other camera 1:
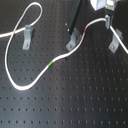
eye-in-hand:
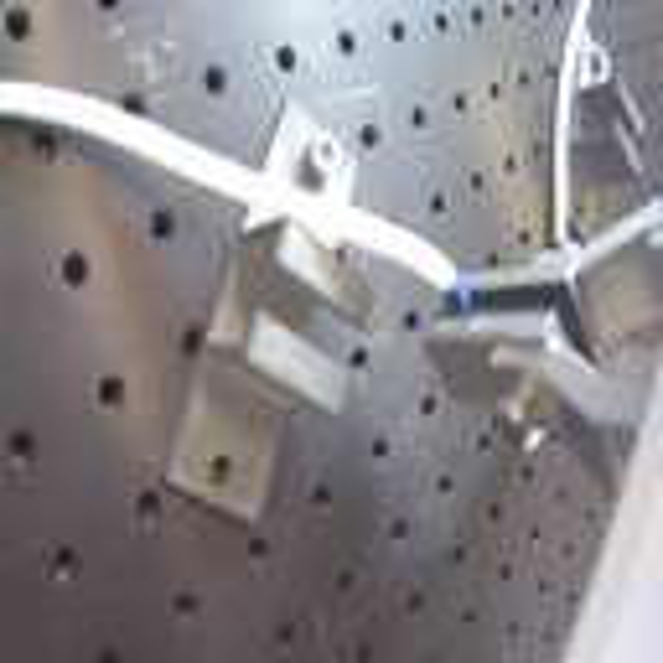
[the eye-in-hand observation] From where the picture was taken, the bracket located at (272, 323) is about 12.2 cm away.
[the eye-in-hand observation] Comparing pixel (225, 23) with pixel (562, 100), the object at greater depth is pixel (562, 100).
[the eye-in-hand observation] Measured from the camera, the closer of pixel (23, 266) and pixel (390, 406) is pixel (23, 266).
